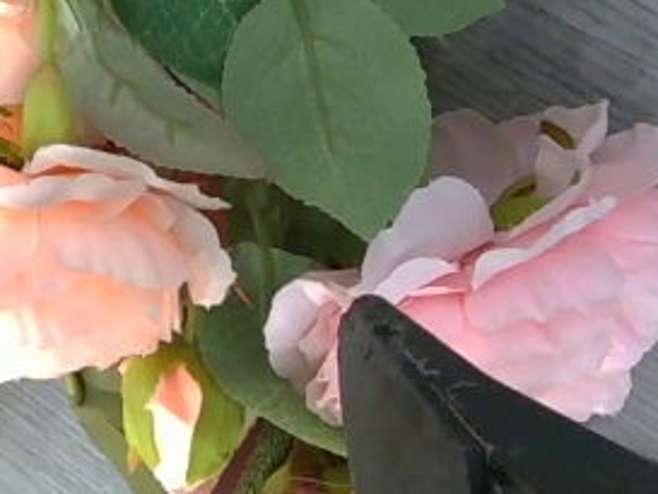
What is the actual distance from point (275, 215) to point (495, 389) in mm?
92

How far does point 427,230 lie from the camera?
17.1 centimetres

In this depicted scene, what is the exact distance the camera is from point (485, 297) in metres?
0.17

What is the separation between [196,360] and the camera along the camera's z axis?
7.40 inches

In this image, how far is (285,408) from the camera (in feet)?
0.62

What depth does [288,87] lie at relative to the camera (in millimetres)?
170

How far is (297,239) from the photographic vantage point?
0.651 feet

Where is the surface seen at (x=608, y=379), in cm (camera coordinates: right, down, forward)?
(4.5, 2.2, 18.3)

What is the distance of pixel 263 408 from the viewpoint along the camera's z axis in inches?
7.41

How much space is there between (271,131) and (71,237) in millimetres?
36

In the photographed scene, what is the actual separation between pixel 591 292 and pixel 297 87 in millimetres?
57

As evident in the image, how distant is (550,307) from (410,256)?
0.94 inches

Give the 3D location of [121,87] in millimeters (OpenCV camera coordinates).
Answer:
(-33, -25, 163)

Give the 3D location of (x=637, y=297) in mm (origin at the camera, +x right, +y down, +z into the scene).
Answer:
(49, 8, 179)

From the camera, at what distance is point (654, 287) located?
0.588 ft

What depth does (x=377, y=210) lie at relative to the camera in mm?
165

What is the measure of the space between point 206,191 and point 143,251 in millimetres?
17
